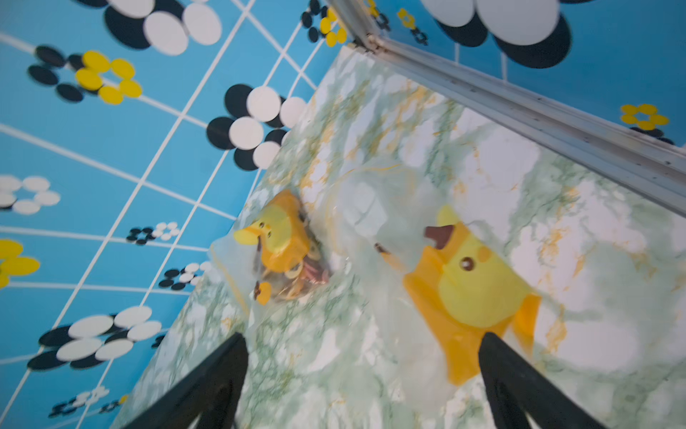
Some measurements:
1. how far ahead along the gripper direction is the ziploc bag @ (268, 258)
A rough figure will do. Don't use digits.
two hundred millimetres
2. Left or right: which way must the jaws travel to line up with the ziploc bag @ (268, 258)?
left
